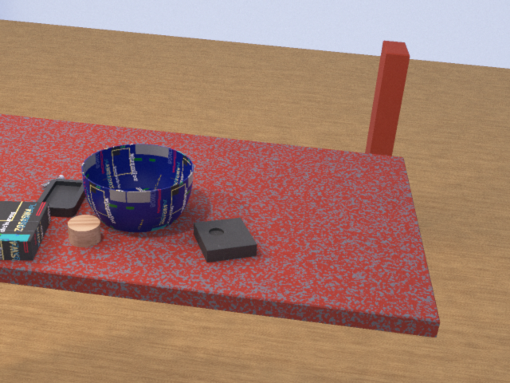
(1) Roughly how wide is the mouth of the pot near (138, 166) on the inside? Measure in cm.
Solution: 17.1 cm.
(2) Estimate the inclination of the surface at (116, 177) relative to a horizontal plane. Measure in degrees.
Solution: 71°.
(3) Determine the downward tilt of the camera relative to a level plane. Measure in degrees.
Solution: 28°.
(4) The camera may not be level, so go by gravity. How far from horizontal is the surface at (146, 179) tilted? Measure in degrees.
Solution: 67°.
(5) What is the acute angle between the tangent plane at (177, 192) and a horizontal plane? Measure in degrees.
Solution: 88°.
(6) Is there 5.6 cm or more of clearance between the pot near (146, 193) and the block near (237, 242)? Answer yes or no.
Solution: No.
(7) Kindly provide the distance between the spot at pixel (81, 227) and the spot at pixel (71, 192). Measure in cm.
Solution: 15.2 cm.
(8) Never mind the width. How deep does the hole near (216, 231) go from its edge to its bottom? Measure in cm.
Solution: 0.5 cm.
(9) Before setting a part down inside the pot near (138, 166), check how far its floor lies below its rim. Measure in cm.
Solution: 7.5 cm.
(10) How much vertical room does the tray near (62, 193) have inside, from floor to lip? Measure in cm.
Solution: 0.8 cm.
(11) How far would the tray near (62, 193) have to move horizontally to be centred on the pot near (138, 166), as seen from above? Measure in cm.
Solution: 13.0 cm.
